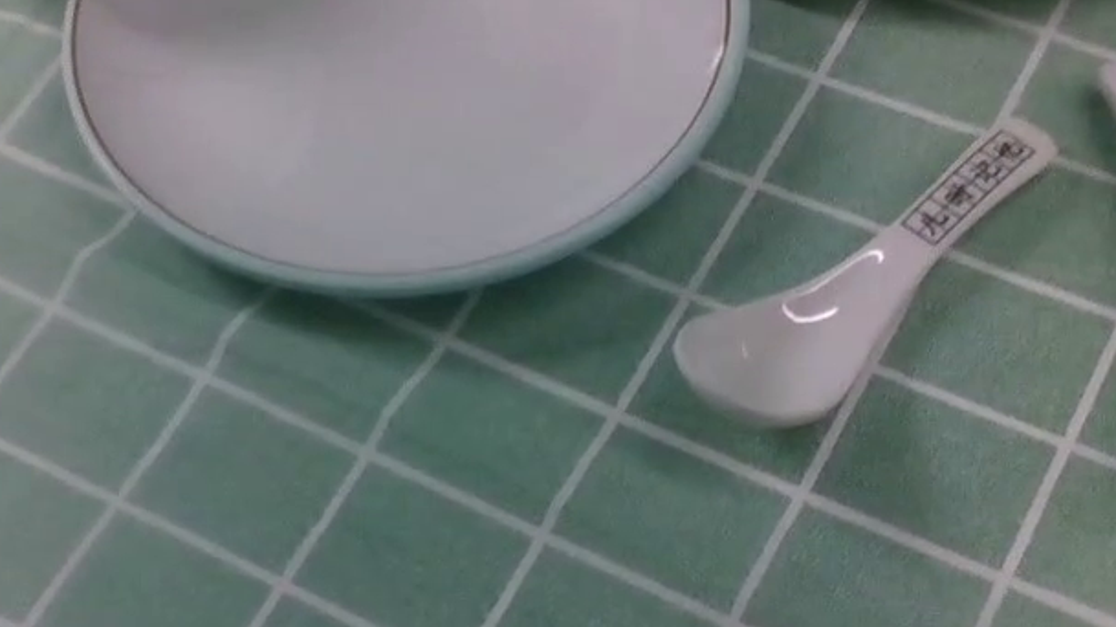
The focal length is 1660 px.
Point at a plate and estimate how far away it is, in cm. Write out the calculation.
Position in the image: (407, 39)
Opposite edges: (66, 44), (744, 44)
Size in the image = 744 - 66 = 678 px
Actual size ~ 18.1 cm
Depth = focal length * actual size / size in the image = 1660 * 18.1 / 678 = 44.3 cm
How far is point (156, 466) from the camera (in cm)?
40.7
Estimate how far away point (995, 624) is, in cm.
37.1
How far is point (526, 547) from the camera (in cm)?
38.9
